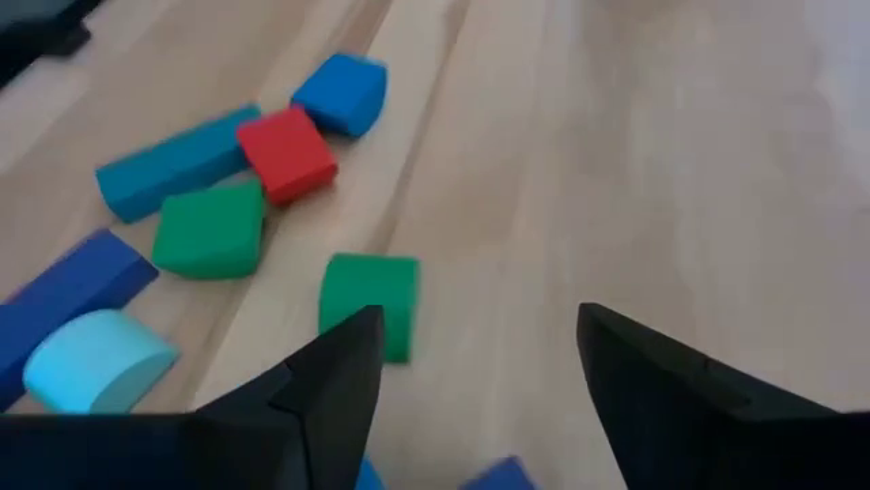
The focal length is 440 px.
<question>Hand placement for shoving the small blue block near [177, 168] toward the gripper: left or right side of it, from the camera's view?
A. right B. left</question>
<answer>B.</answer>
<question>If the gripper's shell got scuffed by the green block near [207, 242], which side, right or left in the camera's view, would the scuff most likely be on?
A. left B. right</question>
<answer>A.</answer>
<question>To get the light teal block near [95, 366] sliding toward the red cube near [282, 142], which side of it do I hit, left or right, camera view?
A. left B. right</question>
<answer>A.</answer>
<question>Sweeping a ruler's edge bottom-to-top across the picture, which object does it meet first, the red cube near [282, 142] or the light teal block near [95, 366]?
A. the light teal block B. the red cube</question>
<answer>A.</answer>
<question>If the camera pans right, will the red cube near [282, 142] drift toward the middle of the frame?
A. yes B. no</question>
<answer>B.</answer>
